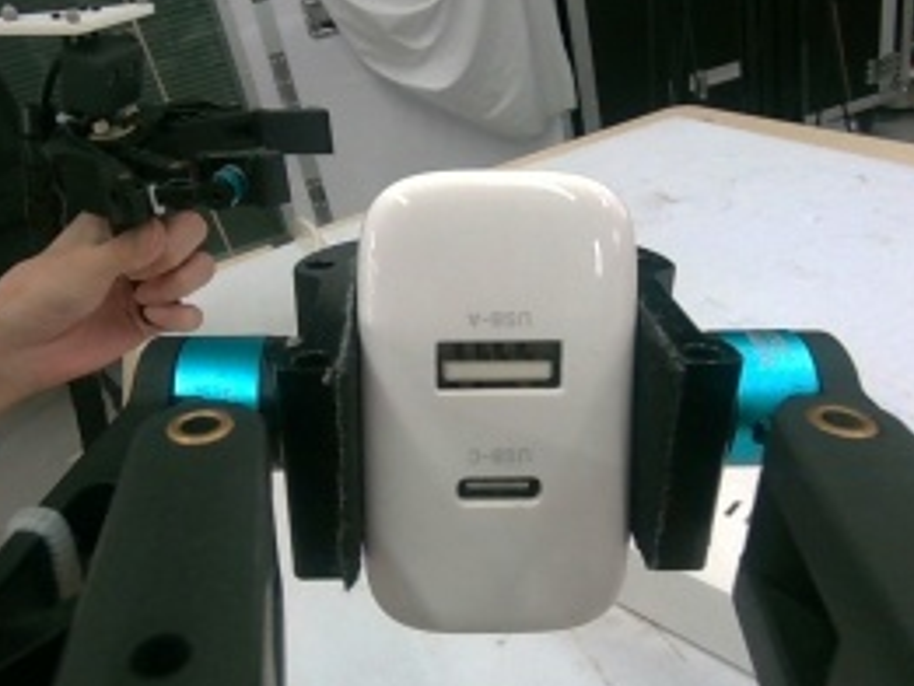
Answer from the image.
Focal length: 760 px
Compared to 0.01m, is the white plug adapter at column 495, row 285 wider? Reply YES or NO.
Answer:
YES
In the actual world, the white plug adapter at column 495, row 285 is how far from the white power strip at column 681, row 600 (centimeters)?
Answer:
16.2cm
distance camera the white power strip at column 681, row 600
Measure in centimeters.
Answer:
21.8cm
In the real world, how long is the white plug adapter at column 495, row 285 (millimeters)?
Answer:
59mm
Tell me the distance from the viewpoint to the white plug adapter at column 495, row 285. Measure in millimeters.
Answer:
95mm
